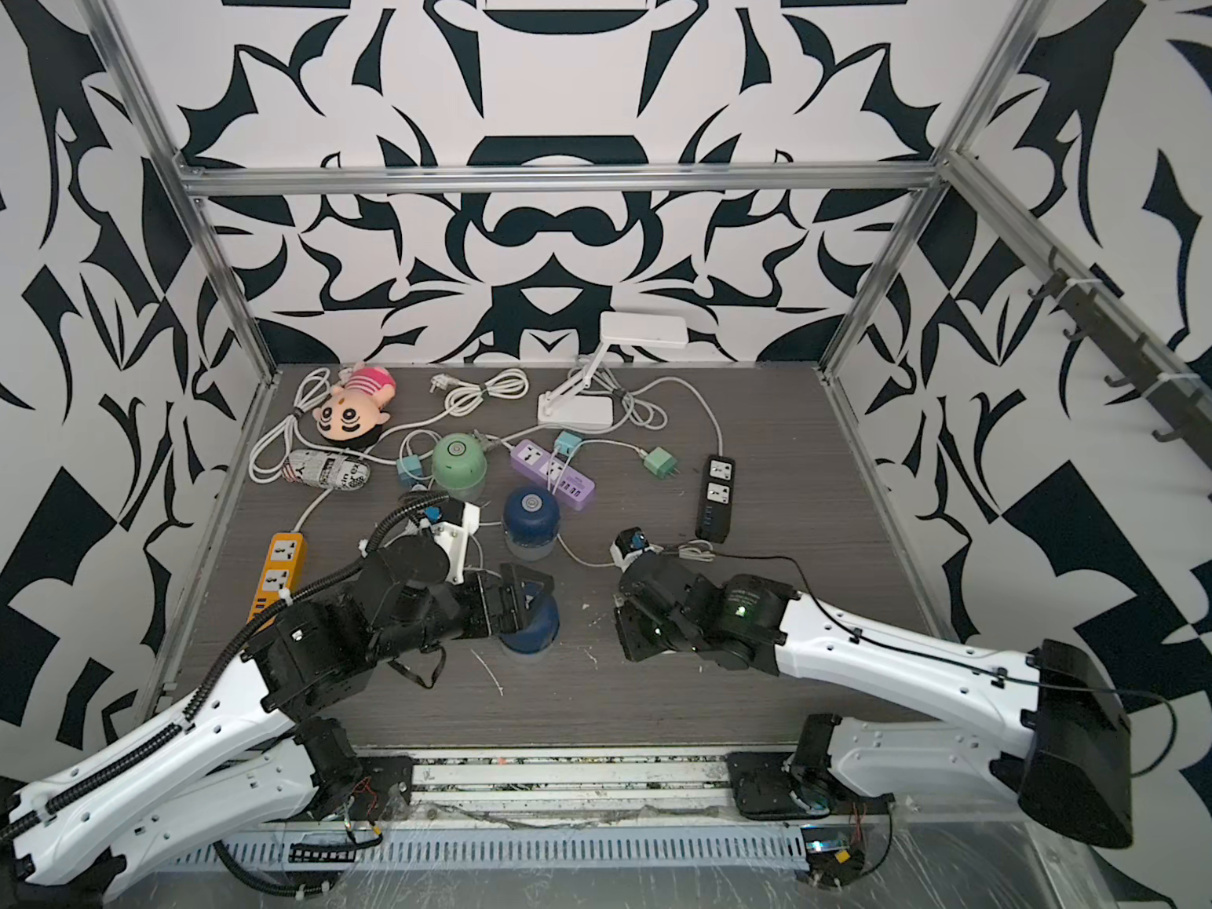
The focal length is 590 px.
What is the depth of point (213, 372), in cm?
107.4
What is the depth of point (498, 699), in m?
0.829
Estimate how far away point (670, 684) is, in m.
0.839
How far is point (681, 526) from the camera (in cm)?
100.0
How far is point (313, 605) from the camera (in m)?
0.530
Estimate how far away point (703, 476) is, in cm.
105.1
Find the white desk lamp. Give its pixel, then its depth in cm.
(564, 405), 110.9 cm
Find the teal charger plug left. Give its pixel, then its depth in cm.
(409, 466), 102.5 cm
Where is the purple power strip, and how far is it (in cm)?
(564, 480), 101.3 cm
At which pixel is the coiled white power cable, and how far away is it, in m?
(509, 384), 1.156 m
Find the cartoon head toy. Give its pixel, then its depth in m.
(359, 403), 1.050 m
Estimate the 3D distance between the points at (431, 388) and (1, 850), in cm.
87.1
